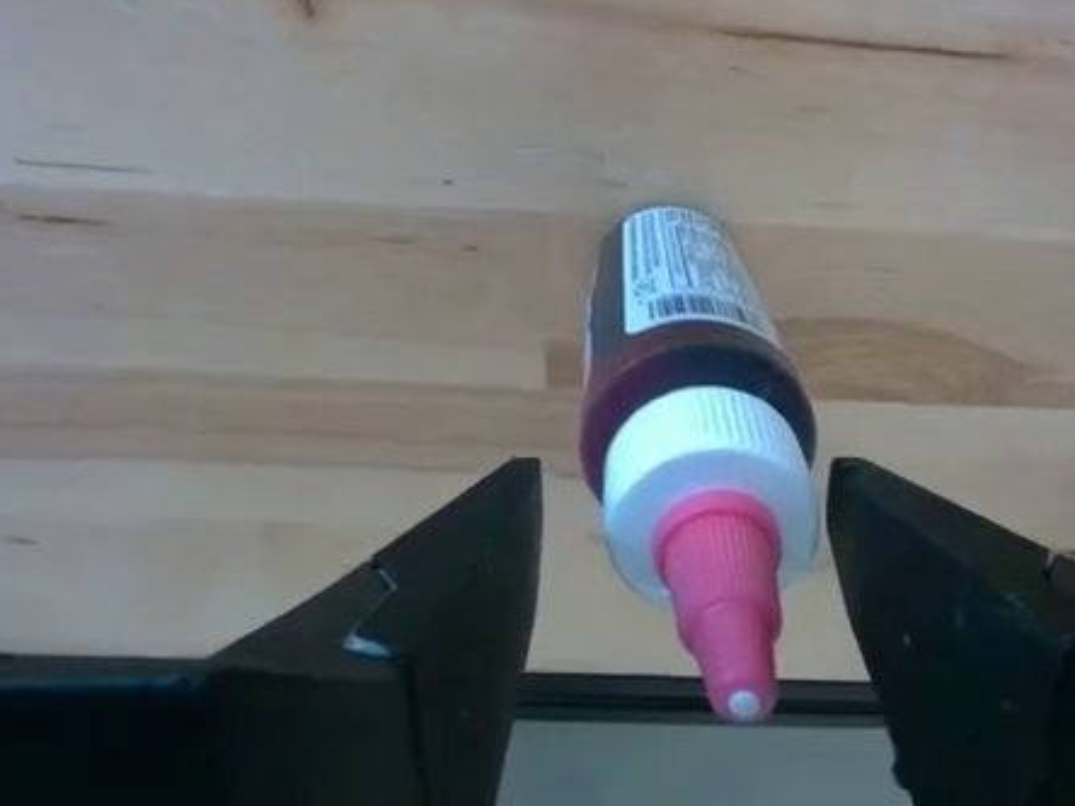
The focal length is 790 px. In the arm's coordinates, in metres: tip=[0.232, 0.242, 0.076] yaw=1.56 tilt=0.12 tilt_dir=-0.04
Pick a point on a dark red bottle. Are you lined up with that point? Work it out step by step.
Dark red bottle: at (669, 320)
Spot straight below the gripper: (706, 502)
Error right in the image ≈ -0.005 m
Error up in the image ≈ 0.018 m
Image right, in the arm's axes = (cos(yaw), sin(yaw)) = (cos(1.56), sin(1.56)) = (0.011, 1.000)
Image up, in the arm's axes = (-sin(yaw), cos(yaw)) = (-1.000, 0.011)
Move = error right × image right + error up × image up = -0.005 × (0.011, 1.000) + 0.018 × (-1.000, 0.011) = (-0.018, -0.005) m
Goal = tip + move = (0.232, 0.242) + (-0.018, -0.005) = (0.214, 0.237) m
Length of the move = √((-0.018)² + (-0.005)²) = 0.019 m
Lined up (within 0.02 m)? 0.019 < 0.02, so yes
